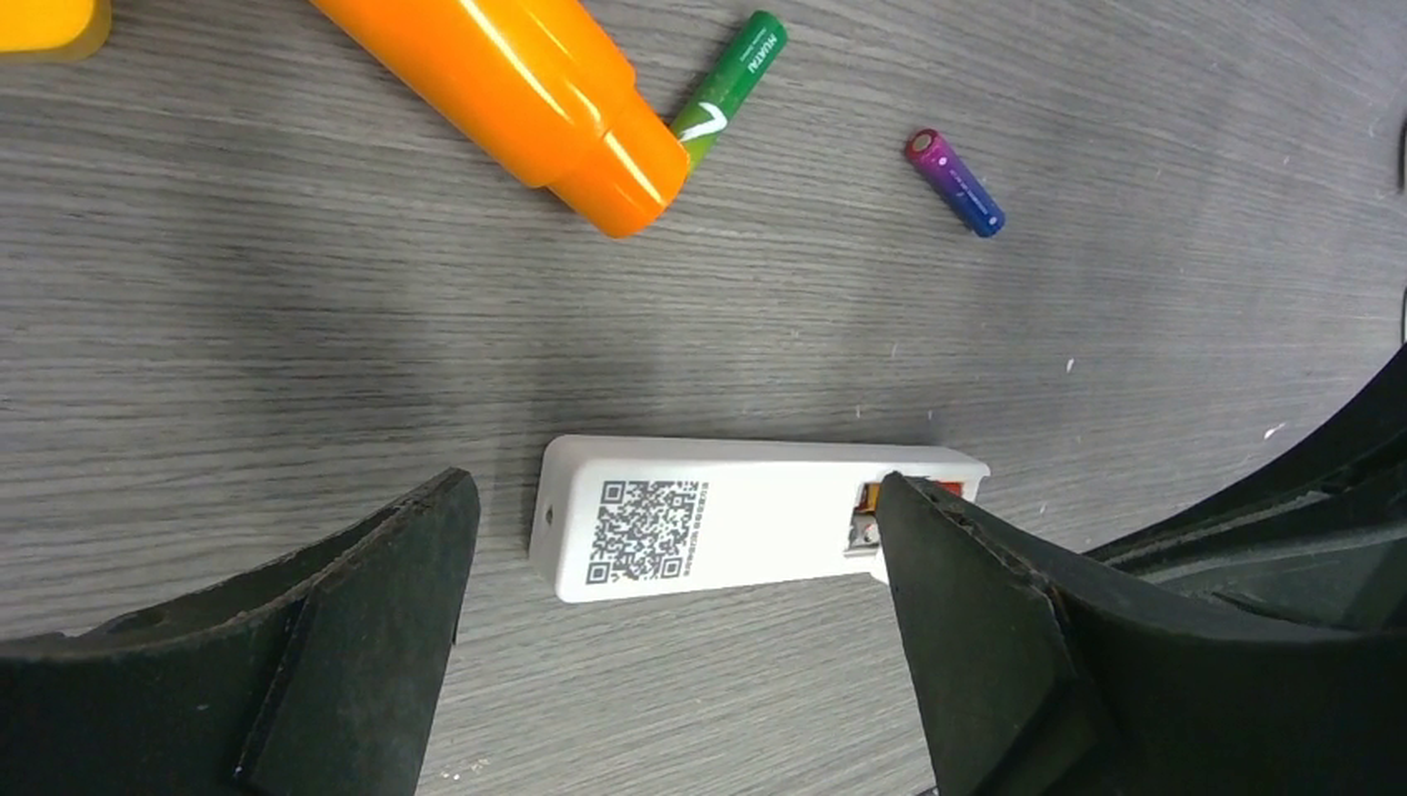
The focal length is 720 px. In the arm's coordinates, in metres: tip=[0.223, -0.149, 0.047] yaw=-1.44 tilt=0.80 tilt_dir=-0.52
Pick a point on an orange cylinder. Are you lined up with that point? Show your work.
Orange cylinder: pixel (515, 65)
Going straight down, the gripper lands at: (648, 463)
Offset right in the picture ≈ -0.030 m
Offset up in the picture ≈ 0.080 m
Picture right, in the arm's axes = (cos(yaw), sin(yaw)) = (cos(-1.44), sin(-1.44)) = (0.130, -0.991)
Picture up, in the arm's axes = (-sin(yaw), cos(yaw)) = (0.991, 0.130)
Move = offset right × picture right + offset up × picture up = -0.030 × (0.130, -0.991) + 0.080 × (0.991, 0.130) = (0.075, 0.040) m
Target = tip + move = (0.223, -0.149) + (0.075, 0.040) = (0.298, -0.109) m
Distance to move = √(0.075² + 0.040²) = 0.085 m
Lined up (within 0.02 m)? 0.085 ≥ 0.02, so no
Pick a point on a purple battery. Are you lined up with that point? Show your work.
Purple battery: pixel (929, 153)
Going straight down, the gripper lands at: (648, 463)
Offset right in the picture ≈ 0.096 m
Offset up in the picture ≈ 0.072 m
Picture right, in the arm's axes = (cos(yaw), sin(yaw)) = (cos(-1.44), sin(-1.44)) = (0.130, -0.991)
Picture up, in the arm's axes = (-sin(yaw), cos(yaw)) = (0.991, 0.130)
Move = offset right × picture right + offset up × picture up = 0.096 × (0.130, -0.991) + 0.072 × (0.991, 0.130) = (0.084, -0.086) m
Target = tip + move = (0.223, -0.149) + (0.084, -0.086) = (0.307, -0.235) m
Distance to move = √(0.084² + (-0.086)²) = 0.120 m
Lined up (within 0.02 m)? 0.120 ≥ 0.02, so no
